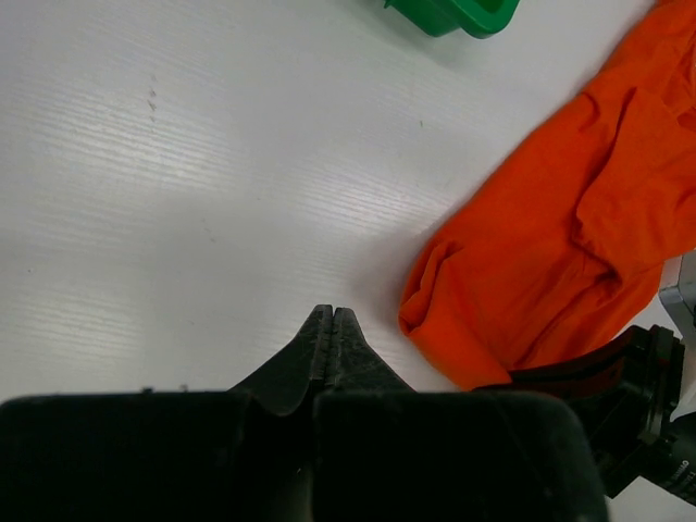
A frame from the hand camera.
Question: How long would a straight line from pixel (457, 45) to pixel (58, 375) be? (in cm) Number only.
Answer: 34.7

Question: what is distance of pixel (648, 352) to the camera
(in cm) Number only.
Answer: 23.8

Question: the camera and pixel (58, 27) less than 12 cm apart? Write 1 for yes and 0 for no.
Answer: 0

